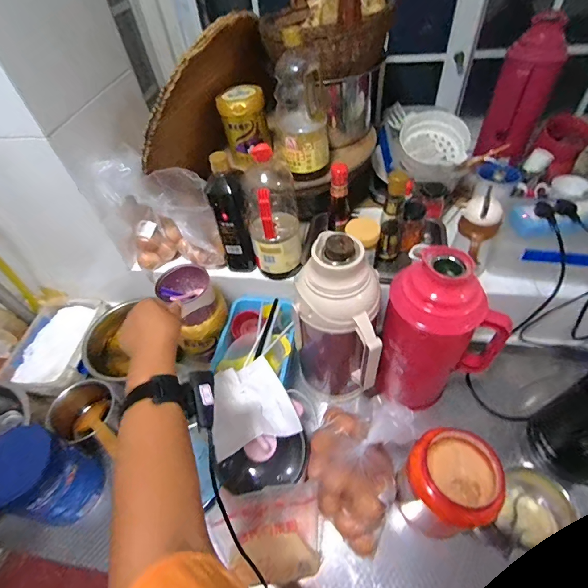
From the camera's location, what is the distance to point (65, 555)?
0.652 meters

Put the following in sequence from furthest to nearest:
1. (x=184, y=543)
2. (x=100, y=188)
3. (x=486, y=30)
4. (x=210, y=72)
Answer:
1. (x=486, y=30)
2. (x=210, y=72)
3. (x=100, y=188)
4. (x=184, y=543)

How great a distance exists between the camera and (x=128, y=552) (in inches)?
10.38

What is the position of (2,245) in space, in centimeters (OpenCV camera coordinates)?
(-67.3, -11.3, 79.9)

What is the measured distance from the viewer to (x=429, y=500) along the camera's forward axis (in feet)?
1.653

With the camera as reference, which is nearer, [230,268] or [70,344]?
[230,268]

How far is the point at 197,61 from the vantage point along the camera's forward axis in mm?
737

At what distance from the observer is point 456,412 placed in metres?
0.745

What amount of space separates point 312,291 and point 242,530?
391mm

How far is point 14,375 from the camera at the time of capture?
828mm

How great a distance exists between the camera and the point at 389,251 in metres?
0.758

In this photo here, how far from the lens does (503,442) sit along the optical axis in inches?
27.31

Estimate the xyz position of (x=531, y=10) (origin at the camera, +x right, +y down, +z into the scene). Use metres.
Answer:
(0.551, -0.657, 0.803)

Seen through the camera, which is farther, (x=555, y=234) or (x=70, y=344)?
(x=70, y=344)

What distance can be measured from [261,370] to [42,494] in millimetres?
408

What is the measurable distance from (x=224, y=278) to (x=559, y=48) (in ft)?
2.770

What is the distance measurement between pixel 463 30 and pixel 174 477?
42.79 inches

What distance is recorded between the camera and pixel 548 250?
642 mm

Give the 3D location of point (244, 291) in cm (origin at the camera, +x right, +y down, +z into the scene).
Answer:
(-11.4, -0.6, 80.4)

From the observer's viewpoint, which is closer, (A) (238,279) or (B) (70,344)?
(A) (238,279)

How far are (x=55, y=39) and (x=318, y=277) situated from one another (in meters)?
0.616

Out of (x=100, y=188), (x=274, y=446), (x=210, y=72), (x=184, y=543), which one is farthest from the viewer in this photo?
(x=210, y=72)
